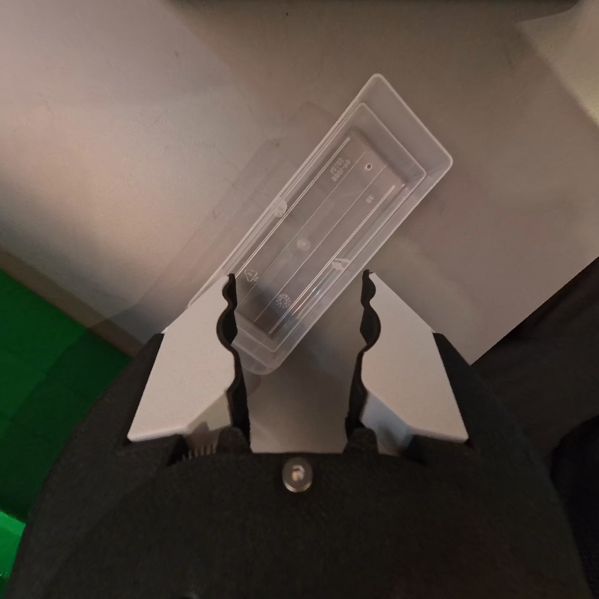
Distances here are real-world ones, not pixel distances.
Q: Compute the norm of the vector from the spot at pixel 441,187 to the spot at pixel 559,11. Answer in a sentence.
A: Measured point to point, the spot at pixel 441,187 and the spot at pixel 559,11 are 0.122 meters apart.
Q: What's the length of the vector from the spot at pixel 440,445 to the spot at pixel 273,426? Answer in a sentence.
A: The 3D distance between the spot at pixel 440,445 and the spot at pixel 273,426 comes to 0.148 meters.
Q: Give me the direct distance from the spot at pixel 441,349 to the spot at pixel 115,370. Answer in a sentence.
A: As the crow flies, the spot at pixel 441,349 to the spot at pixel 115,370 is 0.165 meters.
